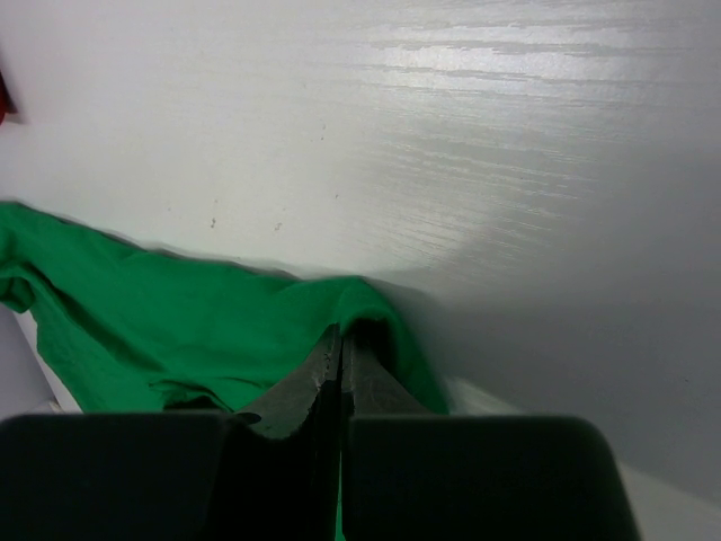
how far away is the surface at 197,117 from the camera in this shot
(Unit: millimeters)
Approximately 173 millimeters.
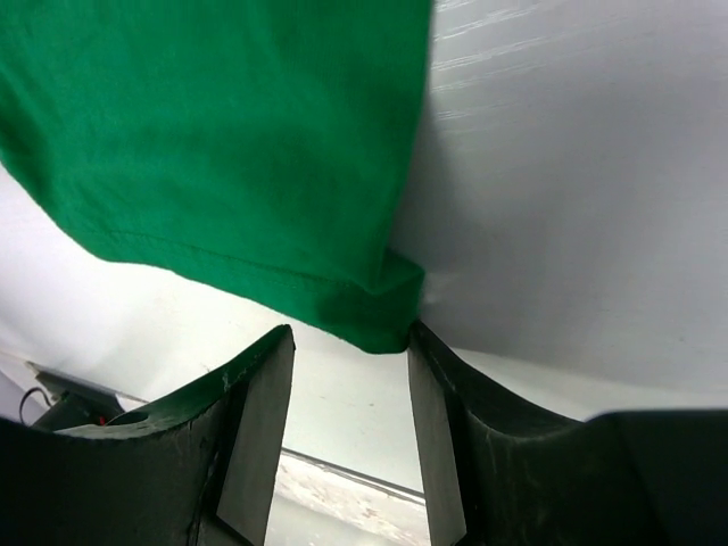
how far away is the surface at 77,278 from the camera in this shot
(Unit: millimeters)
Approximately 254 millimeters.
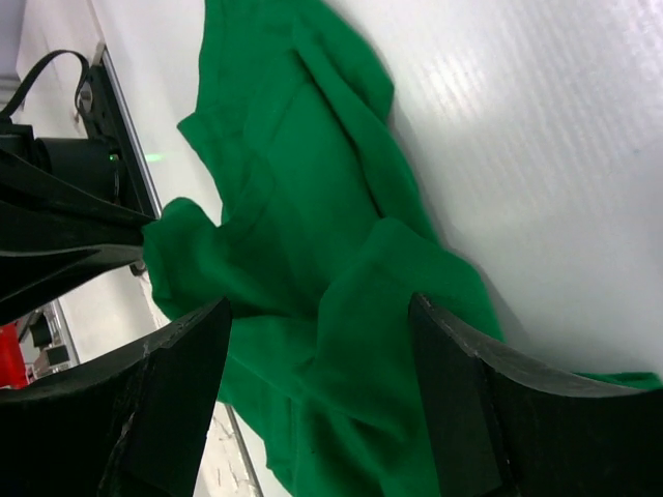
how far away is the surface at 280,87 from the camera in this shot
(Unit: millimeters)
Approximately 204 millimeters.
